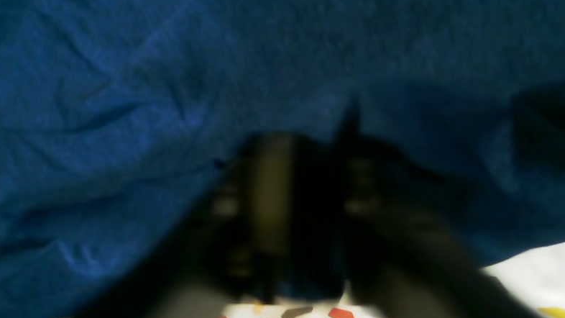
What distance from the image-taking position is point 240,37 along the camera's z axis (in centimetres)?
14.6

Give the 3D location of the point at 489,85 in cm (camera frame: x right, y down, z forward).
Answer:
(6.1, -2.2, 11.5)

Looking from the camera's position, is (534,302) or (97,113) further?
(97,113)

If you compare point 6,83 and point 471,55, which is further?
point 6,83

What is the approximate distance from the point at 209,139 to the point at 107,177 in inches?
2.65

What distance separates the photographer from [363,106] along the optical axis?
13.1cm

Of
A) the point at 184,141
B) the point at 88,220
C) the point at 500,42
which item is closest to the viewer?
the point at 500,42

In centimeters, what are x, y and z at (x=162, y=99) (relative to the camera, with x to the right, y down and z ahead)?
(-4.9, -2.4, 16.9)

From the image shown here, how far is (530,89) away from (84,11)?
183mm

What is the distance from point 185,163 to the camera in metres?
0.174

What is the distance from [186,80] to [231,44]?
26 mm

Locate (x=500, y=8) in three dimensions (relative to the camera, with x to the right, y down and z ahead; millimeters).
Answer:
(64, -44, 116)

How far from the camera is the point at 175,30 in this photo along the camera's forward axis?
161 millimetres

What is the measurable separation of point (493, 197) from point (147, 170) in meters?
0.143

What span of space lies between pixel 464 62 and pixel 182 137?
111mm

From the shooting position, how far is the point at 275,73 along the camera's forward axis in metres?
0.144

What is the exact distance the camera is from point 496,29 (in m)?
0.114

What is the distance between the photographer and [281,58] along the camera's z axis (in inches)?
5.59

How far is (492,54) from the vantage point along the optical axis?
0.373ft

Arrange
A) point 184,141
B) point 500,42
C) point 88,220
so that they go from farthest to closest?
point 88,220, point 184,141, point 500,42

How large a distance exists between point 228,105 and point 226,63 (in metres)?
0.015

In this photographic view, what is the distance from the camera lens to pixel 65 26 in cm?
19.5

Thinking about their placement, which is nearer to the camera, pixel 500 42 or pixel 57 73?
pixel 500 42
